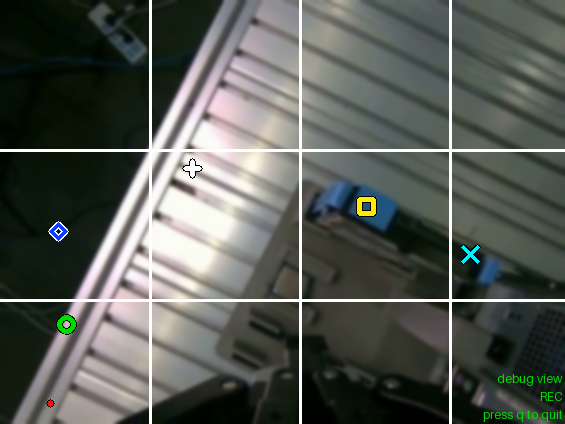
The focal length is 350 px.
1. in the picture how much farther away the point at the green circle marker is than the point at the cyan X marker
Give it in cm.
13.9
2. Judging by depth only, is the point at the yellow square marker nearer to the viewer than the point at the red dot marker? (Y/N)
Y
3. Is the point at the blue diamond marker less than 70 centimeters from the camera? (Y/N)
N
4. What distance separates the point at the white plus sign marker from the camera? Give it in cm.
37.9
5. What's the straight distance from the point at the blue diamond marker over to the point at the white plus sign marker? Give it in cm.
103.9
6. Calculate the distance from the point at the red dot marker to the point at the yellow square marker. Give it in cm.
38.4
